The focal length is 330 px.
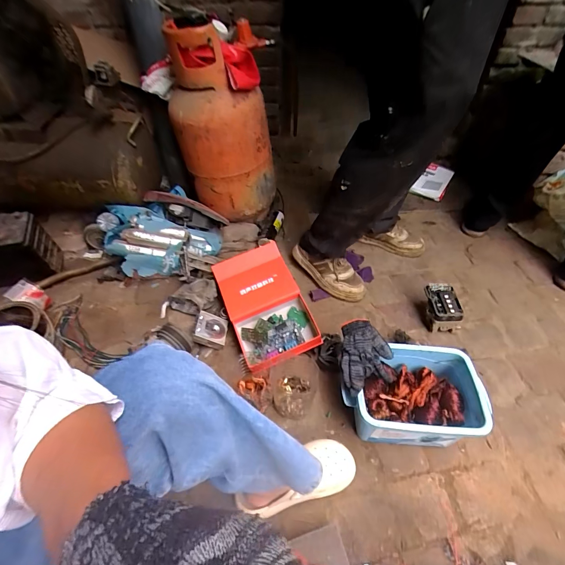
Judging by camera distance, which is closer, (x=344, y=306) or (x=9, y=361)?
(x=9, y=361)

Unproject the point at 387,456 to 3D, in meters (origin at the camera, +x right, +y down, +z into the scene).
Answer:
(0.238, 0.396, 0.759)

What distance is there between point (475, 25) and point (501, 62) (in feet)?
2.786

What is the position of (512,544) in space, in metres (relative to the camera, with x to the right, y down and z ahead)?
(0.442, 0.504, 0.641)

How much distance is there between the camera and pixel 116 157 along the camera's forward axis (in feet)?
3.348

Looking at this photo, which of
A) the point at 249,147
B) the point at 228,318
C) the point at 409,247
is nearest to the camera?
the point at 228,318

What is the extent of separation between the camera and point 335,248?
3.294ft

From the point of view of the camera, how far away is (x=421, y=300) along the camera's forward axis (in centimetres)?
102.2

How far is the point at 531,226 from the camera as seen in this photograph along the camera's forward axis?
3.976 ft

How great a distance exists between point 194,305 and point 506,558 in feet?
2.956

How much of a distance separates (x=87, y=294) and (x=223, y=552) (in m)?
1.103

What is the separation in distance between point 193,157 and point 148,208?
22.6 cm

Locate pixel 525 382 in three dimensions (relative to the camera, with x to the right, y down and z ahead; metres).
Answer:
(0.633, 0.260, 0.870)

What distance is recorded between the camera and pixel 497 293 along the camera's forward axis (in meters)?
1.067

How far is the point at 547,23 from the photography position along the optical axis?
1069mm

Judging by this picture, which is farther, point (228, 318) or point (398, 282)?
point (398, 282)

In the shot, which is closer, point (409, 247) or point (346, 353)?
point (346, 353)

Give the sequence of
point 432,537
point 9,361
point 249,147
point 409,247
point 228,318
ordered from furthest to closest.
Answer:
point 409,247
point 249,147
point 228,318
point 432,537
point 9,361

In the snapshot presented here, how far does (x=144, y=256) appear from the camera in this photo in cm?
105.3

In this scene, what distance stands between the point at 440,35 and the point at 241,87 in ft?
2.116

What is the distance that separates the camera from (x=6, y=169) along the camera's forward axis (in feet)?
3.537

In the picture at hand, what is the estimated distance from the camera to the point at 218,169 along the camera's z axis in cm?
108.8

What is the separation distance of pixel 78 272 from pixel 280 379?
78.2 cm
